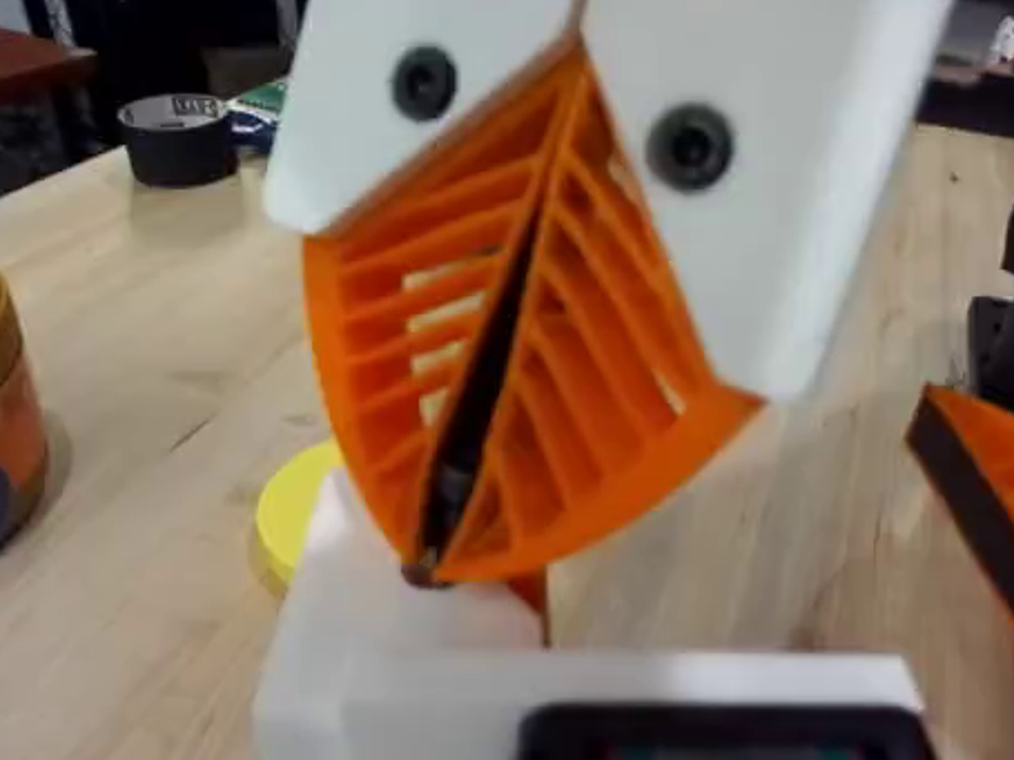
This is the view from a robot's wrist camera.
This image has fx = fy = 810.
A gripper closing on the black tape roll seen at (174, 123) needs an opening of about 3in.
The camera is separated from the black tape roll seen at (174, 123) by 26in.
